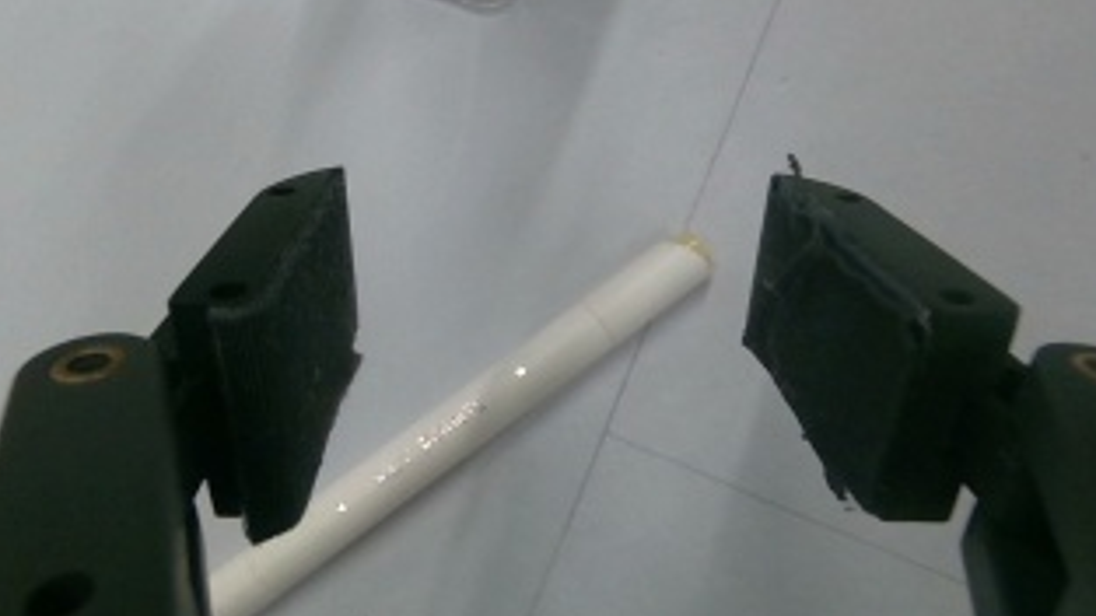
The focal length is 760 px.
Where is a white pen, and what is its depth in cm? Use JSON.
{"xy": [463, 421], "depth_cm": 16.1}
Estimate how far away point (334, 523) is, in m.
0.160
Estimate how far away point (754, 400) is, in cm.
16.5
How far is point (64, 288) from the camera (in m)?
0.189
